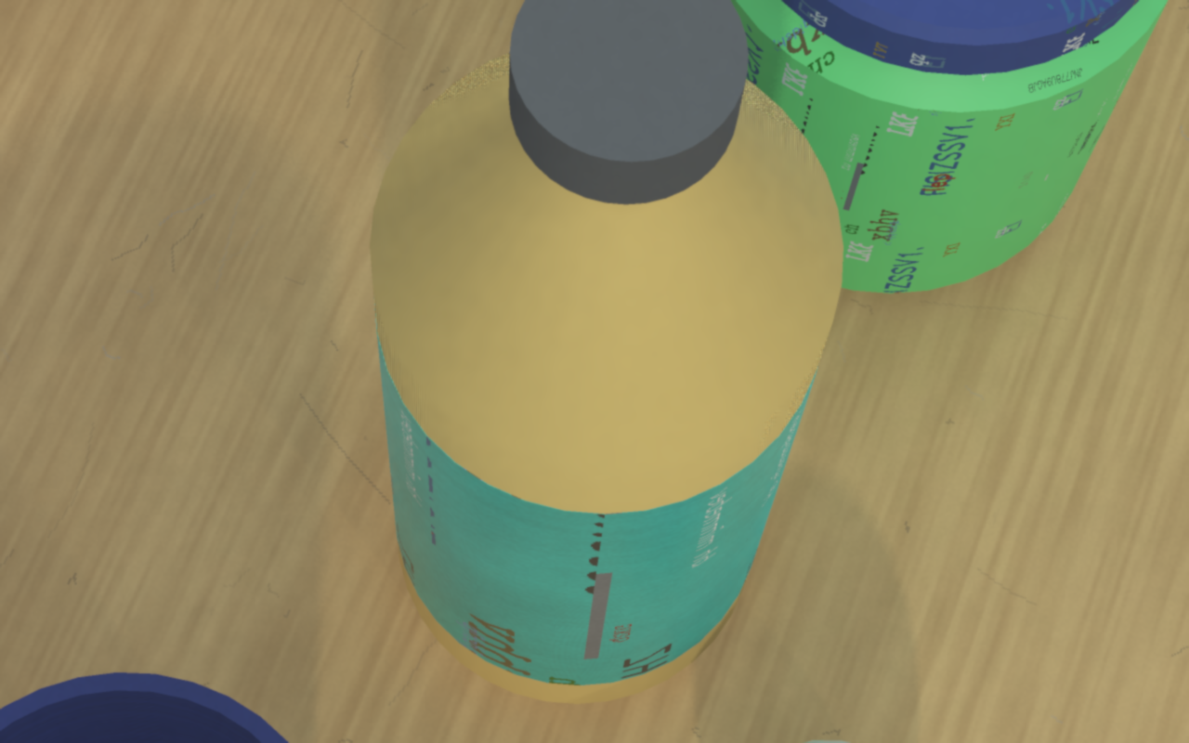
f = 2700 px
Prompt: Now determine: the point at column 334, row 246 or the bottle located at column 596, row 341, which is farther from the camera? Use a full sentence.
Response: In terms of distance to the camera, between the point at column 334, row 246 and the bottle located at column 596, row 341 the larger belongs to the point at column 334, row 246.

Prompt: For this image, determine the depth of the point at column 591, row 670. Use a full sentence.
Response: The estimated depth of the point at column 591, row 670 from the camera is 0.492 meters.

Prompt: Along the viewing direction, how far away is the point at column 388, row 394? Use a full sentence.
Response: The distance between the lens and the point at column 388, row 394 is 0.420 meters.

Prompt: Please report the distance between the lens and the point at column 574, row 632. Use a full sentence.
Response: The distance from the camera to the point at column 574, row 632 comes out to 0.468 meters.

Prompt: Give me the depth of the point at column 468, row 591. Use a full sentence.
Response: The z-distance from the camera to the point at column 468, row 591 is 0.466 meters.

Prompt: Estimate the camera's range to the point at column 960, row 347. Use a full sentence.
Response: From where the picture was taken, the point at column 960, row 347 is about 0.545 meters away.

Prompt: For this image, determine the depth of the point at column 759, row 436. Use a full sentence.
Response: The camera sees the point at column 759, row 436 at a depth of 0.396 meters.

